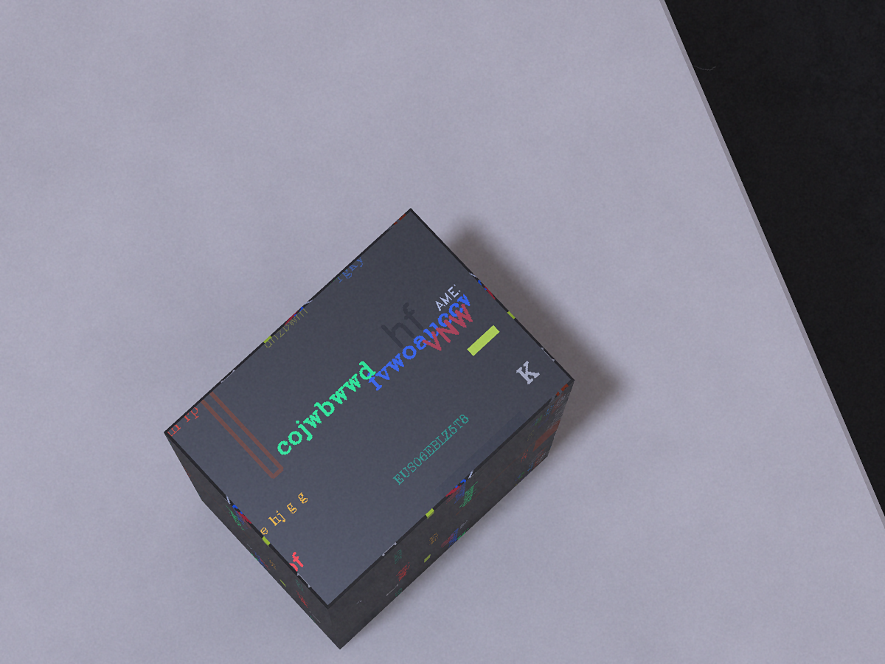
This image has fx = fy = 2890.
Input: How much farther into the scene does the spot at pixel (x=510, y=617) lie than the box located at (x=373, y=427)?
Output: I'd say 5.7 inches.
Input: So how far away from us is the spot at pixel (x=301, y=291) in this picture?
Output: I'd say 37.6 inches.
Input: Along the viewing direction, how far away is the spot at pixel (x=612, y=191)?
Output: Looks like 37.9 inches.
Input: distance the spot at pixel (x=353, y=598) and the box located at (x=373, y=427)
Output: It's about 2.2 inches.
